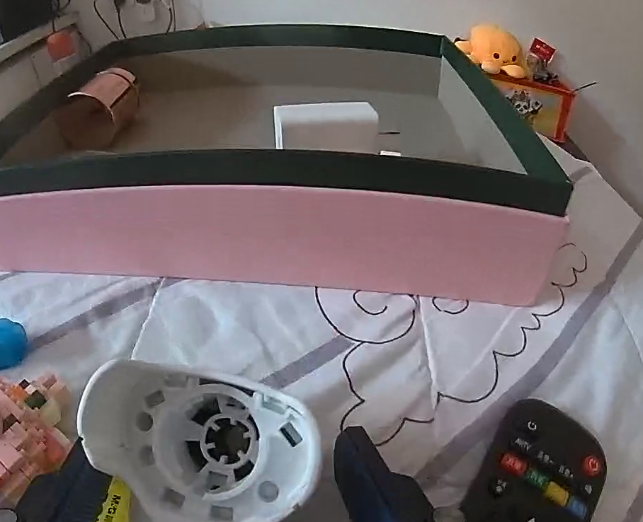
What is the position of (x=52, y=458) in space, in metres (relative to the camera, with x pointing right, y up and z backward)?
(-0.078, -0.058, -0.101)

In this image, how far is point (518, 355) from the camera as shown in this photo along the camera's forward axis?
0.15 m

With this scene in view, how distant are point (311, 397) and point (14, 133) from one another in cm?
22.6

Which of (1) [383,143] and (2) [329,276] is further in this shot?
(1) [383,143]

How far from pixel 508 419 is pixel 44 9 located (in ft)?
4.55

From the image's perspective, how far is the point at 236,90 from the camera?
33.7 centimetres

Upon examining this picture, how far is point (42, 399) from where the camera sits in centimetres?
11.4

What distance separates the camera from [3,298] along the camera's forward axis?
0.16 m

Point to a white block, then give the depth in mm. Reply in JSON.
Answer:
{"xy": [326, 122], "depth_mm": 203}

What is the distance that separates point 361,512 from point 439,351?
80 mm

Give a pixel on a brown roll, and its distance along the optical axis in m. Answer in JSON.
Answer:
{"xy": [99, 105], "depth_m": 0.245}

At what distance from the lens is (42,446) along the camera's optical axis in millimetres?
100

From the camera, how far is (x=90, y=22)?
106.4cm

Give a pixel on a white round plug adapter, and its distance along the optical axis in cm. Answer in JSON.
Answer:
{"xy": [209, 455], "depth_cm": 9.4}

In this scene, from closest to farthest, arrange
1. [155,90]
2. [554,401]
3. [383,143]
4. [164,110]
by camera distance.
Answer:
1. [554,401]
2. [383,143]
3. [164,110]
4. [155,90]

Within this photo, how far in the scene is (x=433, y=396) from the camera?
0.14 metres

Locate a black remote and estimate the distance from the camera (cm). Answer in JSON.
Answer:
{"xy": [542, 477], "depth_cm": 10.8}

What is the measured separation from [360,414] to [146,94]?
32.6cm

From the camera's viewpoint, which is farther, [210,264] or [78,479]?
[210,264]

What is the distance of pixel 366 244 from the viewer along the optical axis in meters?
0.16

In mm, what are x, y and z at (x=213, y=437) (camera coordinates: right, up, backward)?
(-25, -42, -95)
